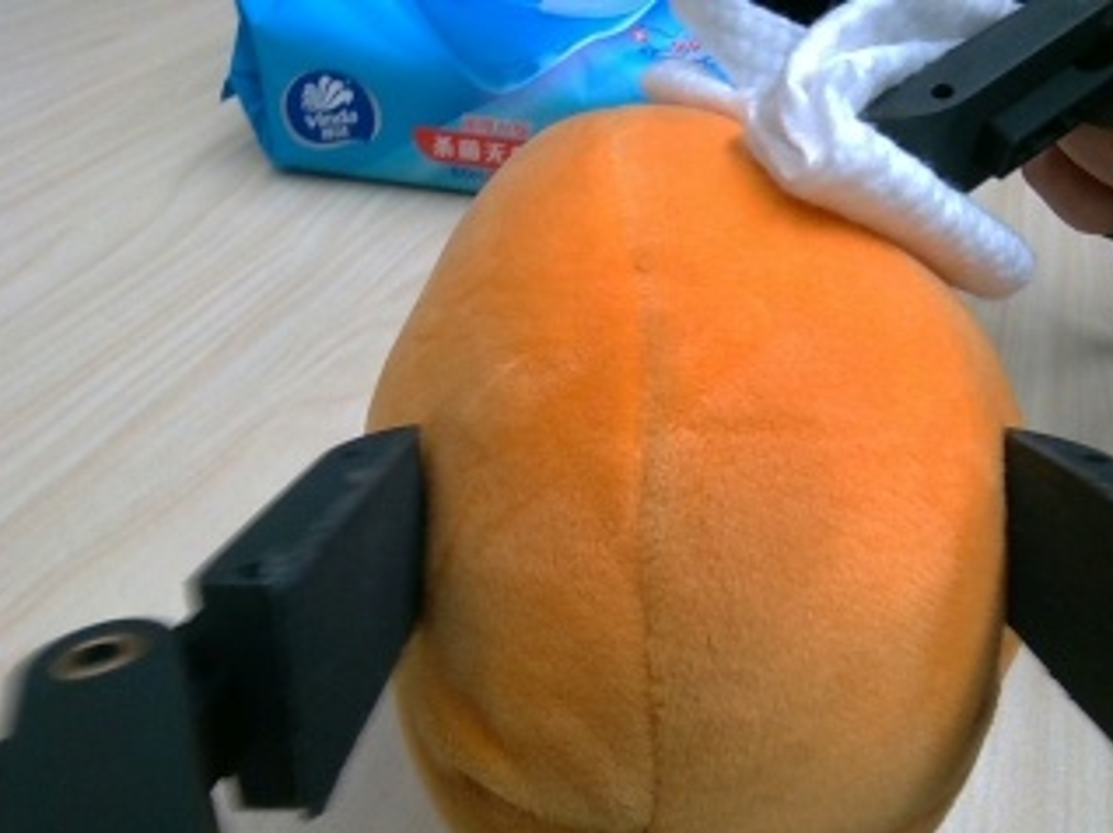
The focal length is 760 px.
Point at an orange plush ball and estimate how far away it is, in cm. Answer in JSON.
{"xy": [694, 376], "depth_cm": 7.4}
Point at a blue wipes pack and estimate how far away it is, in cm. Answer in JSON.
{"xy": [400, 92], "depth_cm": 27.6}
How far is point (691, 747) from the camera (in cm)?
6.9
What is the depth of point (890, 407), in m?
0.08
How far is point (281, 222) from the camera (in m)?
0.28
